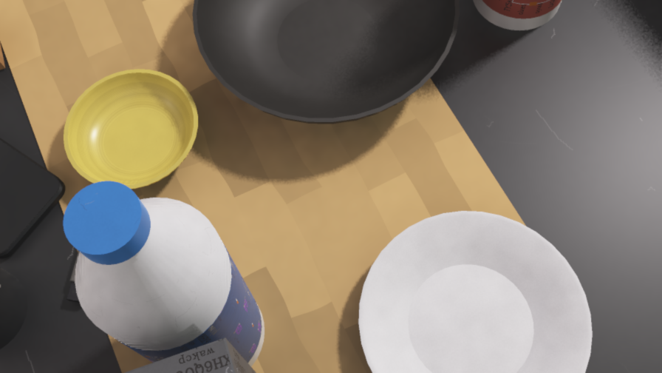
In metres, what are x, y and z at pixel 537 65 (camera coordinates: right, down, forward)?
(0.156, -0.091, 0.543)

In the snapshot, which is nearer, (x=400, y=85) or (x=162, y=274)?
(x=162, y=274)

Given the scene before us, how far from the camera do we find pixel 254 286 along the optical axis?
48.3 centimetres

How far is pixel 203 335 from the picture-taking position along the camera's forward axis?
0.345 m

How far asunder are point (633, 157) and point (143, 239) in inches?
14.62

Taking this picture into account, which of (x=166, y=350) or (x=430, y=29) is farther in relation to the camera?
(x=430, y=29)

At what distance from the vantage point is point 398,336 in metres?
0.458

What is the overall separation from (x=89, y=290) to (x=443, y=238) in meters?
0.245

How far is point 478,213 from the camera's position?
47.5cm

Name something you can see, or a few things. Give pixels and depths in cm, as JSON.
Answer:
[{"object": "bottle", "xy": [158, 274], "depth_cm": 29.9}, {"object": "bowl", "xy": [131, 128], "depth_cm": 53.0}]

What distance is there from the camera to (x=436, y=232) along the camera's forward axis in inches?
18.71

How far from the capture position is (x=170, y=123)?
0.530 metres

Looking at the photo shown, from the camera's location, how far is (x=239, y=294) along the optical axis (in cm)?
37.5

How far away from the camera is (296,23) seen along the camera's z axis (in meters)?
0.560

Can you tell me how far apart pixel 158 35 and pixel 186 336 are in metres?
0.309

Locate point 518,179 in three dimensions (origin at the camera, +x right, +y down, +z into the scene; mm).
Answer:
(132, -5, 507)

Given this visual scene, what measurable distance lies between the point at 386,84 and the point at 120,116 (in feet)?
0.654

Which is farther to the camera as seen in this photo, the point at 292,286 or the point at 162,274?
the point at 292,286
